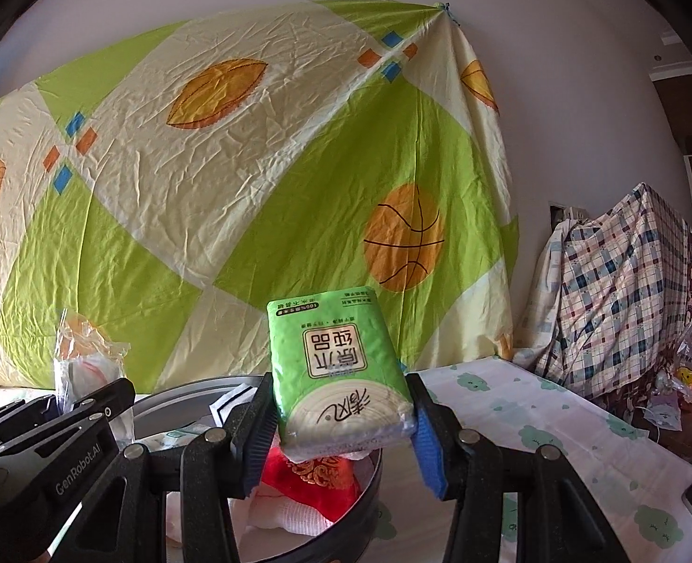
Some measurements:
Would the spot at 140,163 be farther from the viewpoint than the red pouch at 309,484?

yes

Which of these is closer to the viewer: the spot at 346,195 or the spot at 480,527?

the spot at 480,527

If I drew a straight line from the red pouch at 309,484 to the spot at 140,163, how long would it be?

17.2 inches

